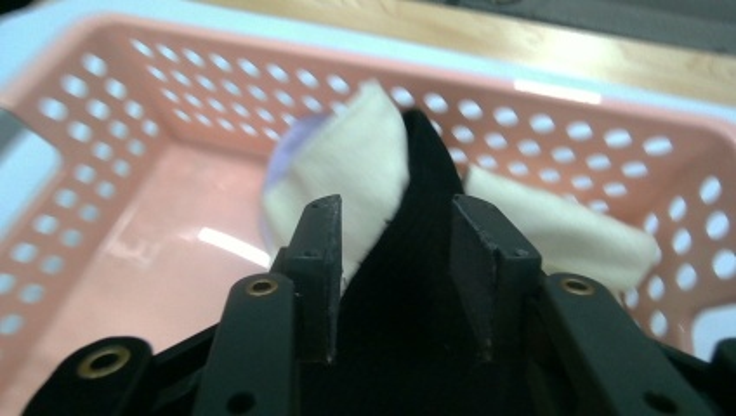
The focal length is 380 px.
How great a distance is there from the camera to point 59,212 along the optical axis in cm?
18.4

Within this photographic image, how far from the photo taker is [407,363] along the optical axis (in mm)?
147

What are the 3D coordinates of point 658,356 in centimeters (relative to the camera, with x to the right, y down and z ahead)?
(4.0, 2.0, 5.1)

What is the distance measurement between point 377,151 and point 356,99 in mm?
28

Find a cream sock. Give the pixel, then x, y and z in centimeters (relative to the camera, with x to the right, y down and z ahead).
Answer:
(365,163), at (-0.1, -1.9, 16.4)

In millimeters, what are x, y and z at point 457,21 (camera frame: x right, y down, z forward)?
(78, -161, 324)

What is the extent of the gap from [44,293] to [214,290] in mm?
79

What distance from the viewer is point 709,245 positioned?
13.4cm

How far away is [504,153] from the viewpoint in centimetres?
17.6

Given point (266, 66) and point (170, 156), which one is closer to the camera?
point (266, 66)

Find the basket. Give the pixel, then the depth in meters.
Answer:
[157, 130], 0.228 meters

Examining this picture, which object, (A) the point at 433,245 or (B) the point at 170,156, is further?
(B) the point at 170,156

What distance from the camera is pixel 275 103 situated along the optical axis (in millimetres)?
194

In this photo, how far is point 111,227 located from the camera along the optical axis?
211mm

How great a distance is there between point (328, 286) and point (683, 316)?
141mm

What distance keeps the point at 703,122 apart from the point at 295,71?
16.3 cm

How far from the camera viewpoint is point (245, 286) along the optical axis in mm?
68

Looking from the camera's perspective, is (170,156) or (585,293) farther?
(170,156)

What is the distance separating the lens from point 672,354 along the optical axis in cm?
5.8
